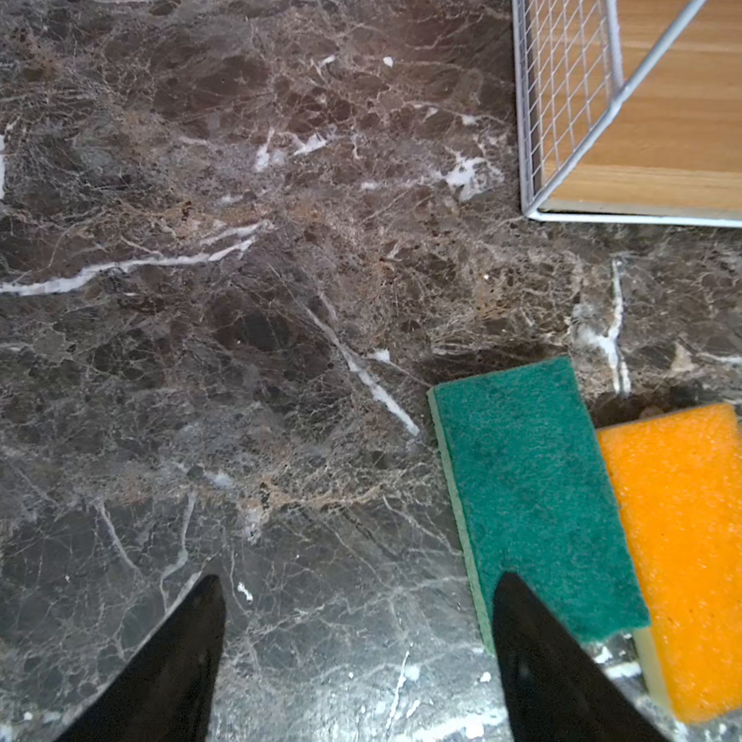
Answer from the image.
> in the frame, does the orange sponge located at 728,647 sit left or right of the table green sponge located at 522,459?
right
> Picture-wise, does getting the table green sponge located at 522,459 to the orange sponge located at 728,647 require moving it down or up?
down
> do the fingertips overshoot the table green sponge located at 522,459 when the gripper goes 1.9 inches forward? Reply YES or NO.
NO
